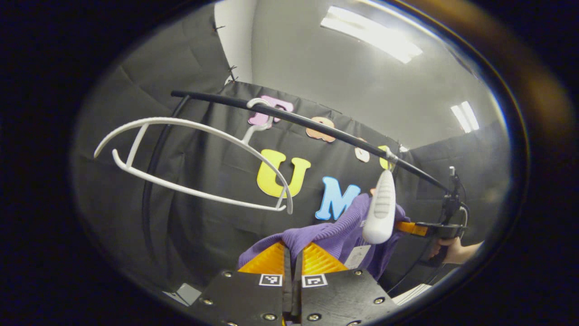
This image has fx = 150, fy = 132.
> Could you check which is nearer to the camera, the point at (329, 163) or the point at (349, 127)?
the point at (329, 163)
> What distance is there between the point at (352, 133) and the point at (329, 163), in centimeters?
44.5 cm
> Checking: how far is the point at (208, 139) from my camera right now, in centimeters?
79.9 cm
